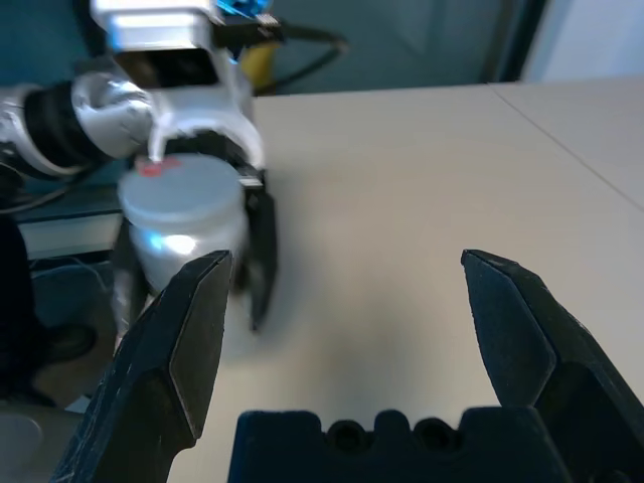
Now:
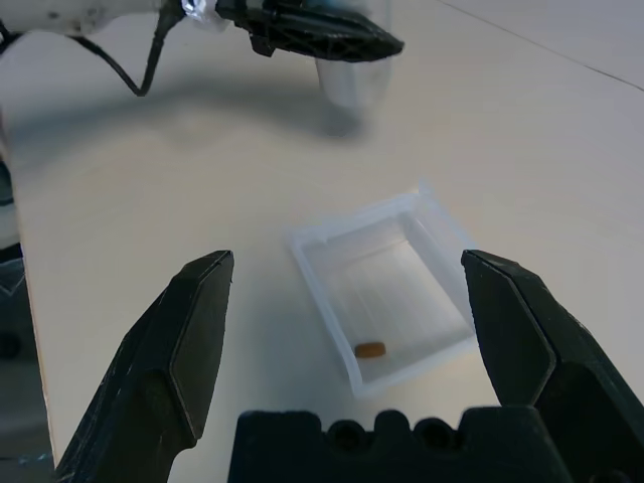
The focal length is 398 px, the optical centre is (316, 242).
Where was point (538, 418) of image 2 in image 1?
on the gripper
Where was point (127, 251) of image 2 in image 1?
hidden
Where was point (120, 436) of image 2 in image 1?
on the gripper
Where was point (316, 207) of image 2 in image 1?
[390, 395]
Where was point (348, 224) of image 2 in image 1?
hidden
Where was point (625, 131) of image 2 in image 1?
out of view
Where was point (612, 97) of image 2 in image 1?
out of view
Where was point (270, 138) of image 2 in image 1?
[366, 286]
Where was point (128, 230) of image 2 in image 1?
hidden
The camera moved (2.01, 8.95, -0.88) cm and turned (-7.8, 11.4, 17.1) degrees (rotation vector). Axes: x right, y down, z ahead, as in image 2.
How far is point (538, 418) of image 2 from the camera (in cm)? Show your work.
Same point in image 1: it moves with the camera, so can't triangulate
Depth by eye ≈ 6.2 cm
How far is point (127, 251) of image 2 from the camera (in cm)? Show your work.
Same point in image 1: hidden, so can't triangulate
Depth by eye ≈ 31.0 cm
